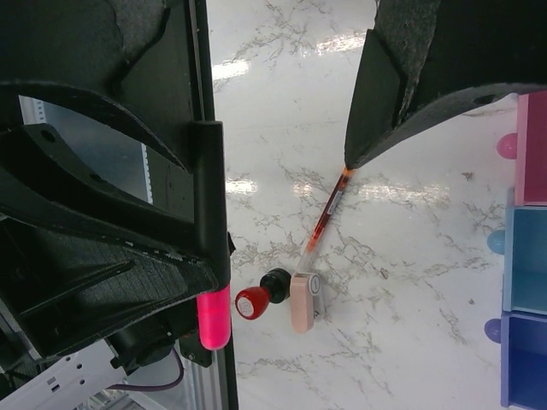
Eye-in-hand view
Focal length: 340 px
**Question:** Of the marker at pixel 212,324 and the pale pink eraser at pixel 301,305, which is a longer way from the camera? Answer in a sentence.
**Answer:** The pale pink eraser lies farther out.

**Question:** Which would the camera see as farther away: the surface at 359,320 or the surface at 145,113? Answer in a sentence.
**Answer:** I think the surface at 359,320.

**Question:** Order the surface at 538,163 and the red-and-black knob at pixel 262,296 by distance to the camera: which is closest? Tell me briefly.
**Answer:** Going with the surface at 538,163.

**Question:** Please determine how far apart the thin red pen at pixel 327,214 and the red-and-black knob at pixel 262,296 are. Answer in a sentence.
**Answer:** They're about 12.0 centimetres apart.

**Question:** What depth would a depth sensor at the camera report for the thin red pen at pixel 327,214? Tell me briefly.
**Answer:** Looks like 37.3 centimetres.

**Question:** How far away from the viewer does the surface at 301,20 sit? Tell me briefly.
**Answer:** 35.5 centimetres from the camera.

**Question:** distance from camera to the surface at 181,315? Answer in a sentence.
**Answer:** I'd estimate 50.0 centimetres.

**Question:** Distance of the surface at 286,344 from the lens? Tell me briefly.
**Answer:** Estimated at 45.6 centimetres.

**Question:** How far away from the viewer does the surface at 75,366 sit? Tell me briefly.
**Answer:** Approximately 40.2 centimetres.

